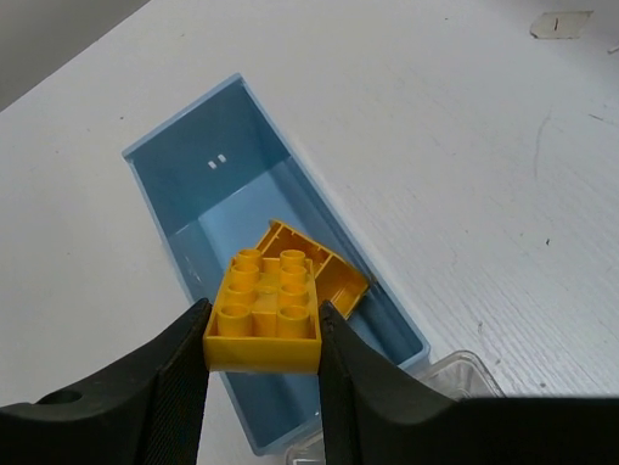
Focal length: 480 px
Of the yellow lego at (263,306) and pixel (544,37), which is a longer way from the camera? That would be pixel (544,37).
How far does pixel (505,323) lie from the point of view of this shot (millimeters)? Somewhere near 231 millimeters.
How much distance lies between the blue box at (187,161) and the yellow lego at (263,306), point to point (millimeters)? Roughly 153 millimeters.
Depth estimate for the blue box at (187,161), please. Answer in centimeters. Its depth is about 26.6 centimeters.
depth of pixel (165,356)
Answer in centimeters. 9.7 centimeters or so.
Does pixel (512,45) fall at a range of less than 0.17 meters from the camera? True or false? False
